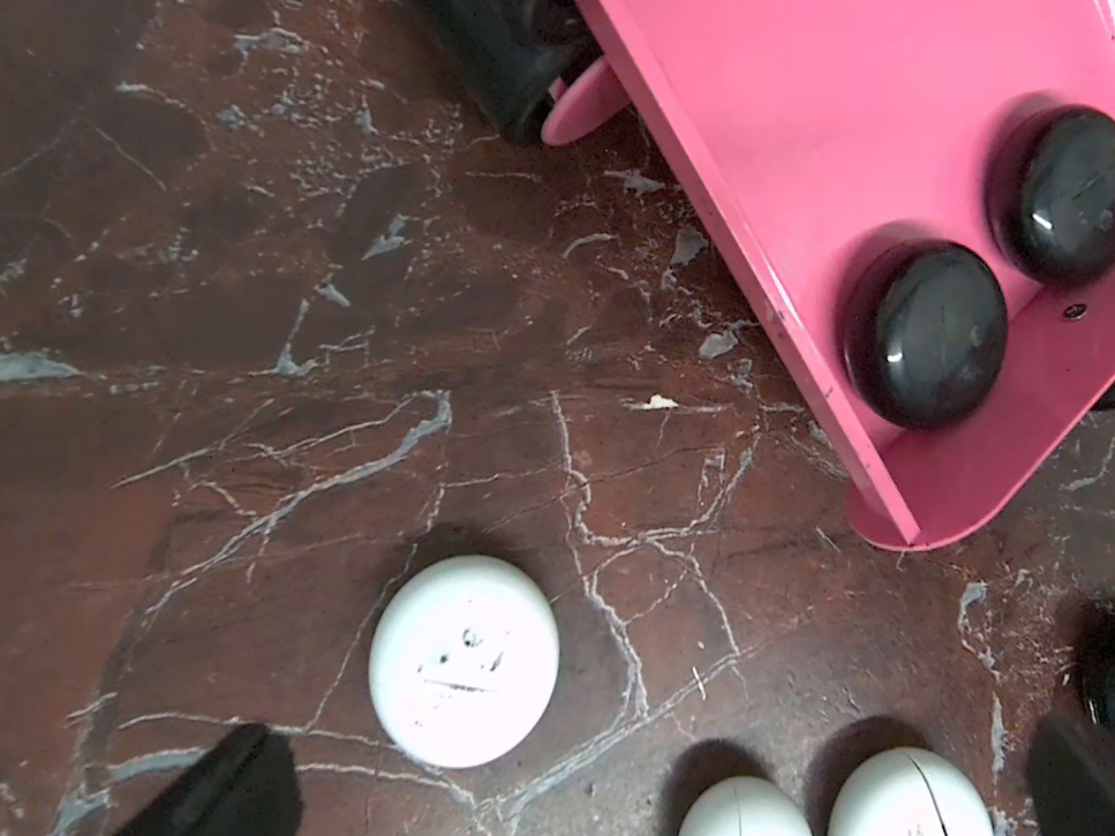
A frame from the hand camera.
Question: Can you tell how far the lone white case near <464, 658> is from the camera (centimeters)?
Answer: 20.1

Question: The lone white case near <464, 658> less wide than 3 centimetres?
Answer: no

